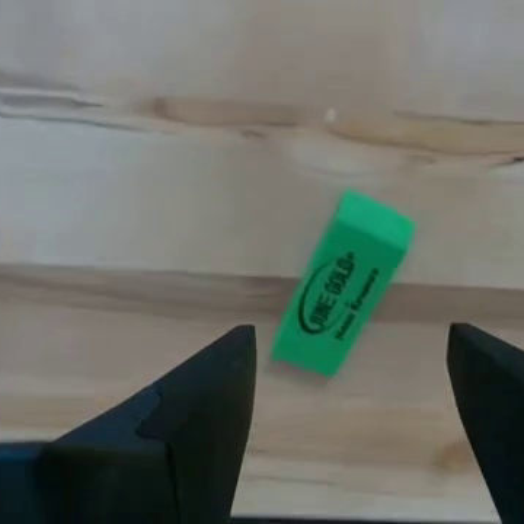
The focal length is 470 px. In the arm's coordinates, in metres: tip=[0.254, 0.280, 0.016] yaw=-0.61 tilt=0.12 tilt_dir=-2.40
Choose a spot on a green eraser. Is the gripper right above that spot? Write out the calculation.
Green eraser: pixel (364, 245)
Going straight down, the gripper lands at: (355, 307)
Offset right in the picture ≈ 0.002 m
Offset up in the picture ≈ 0.017 m
Picture right, in the arm's axes = (cos(yaw), sin(yaw)) = (cos(-0.61), sin(-0.61)) = (0.820, -0.573)
Picture up, in the arm's axes = (-sin(yaw), cos(yaw)) = (0.573, 0.820)
Move = offset right × picture right + offset up × picture up = 0.002 × (0.820, -0.573) + 0.017 × (0.573, 0.820) = (0.011, 0.013) m
Target = tip + move = (0.254, 0.280) + (0.011, 0.013) = (0.265, 0.293) m
Length of the move = √(0.011² + 0.013²) = 0.017 m
Lined up (within 0.02 m)? 0.017 < 0.02, so yes
